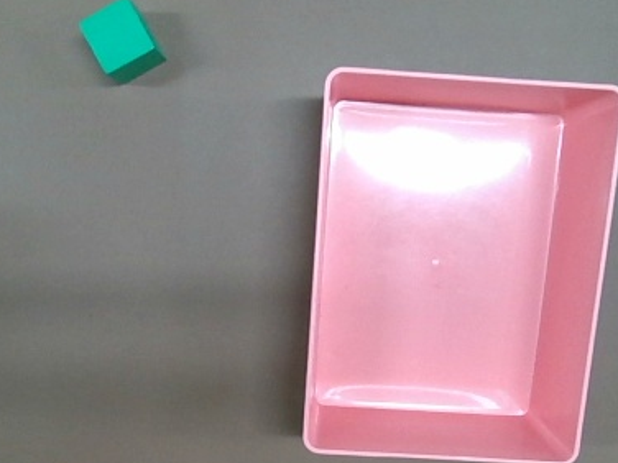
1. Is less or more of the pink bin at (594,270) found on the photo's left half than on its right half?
Less.
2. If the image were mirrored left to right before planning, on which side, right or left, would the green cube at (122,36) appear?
Right.
